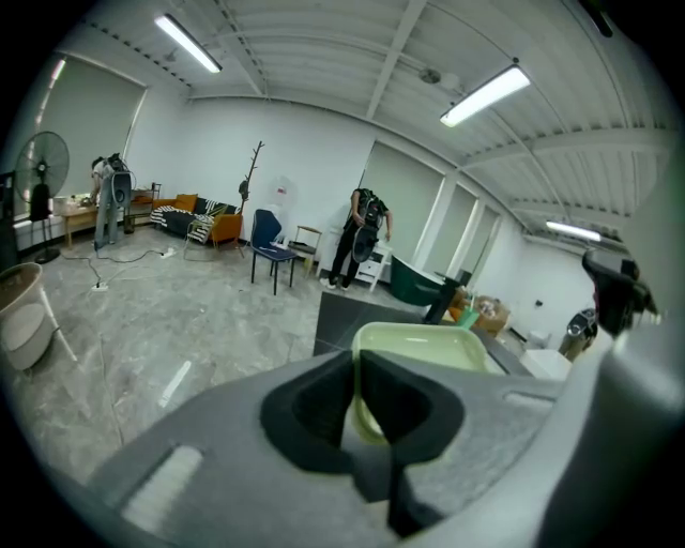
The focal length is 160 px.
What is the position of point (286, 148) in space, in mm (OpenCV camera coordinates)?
(-1062, -2071, 2202)

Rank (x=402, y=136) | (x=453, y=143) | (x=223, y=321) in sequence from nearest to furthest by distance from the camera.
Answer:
(x=223, y=321) → (x=453, y=143) → (x=402, y=136)

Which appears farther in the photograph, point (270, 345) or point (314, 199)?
point (314, 199)

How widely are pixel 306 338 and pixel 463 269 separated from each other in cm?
385.5

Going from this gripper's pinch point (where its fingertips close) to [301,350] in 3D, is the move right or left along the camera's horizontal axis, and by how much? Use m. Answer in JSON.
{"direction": "left", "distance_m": 0.372}

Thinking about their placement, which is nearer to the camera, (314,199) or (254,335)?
(254,335)

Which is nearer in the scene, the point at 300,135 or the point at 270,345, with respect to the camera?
the point at 270,345

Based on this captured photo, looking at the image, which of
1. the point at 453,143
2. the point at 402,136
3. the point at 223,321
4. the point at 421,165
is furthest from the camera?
the point at 421,165

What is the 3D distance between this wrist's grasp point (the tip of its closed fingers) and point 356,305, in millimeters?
399

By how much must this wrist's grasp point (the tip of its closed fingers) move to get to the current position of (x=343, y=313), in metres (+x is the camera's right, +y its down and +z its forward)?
(-0.028, 0.060, 0.334)

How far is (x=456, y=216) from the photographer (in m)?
3.00

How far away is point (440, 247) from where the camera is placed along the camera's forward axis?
10.458ft

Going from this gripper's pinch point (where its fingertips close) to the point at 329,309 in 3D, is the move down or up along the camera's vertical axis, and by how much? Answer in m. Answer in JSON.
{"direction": "down", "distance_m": 0.050}

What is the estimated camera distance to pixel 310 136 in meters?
2.18

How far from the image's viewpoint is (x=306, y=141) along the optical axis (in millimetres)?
2210

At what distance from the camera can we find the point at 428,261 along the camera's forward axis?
3.26 m

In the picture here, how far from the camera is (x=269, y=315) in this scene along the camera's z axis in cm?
132.9

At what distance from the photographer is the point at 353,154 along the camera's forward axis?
2.38m

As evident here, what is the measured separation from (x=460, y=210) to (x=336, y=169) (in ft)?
8.78

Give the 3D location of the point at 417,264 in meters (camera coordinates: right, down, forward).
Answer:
(1.374, -0.154, 3.142)

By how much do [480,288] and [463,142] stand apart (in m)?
3.38

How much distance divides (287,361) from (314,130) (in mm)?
3208

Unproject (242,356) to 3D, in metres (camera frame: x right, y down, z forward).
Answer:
(-0.698, 0.549, 0.867)

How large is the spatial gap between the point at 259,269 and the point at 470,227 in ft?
13.50

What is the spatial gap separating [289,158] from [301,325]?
259.7 cm

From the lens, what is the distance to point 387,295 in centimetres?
271.3

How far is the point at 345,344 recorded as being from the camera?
0.34 metres
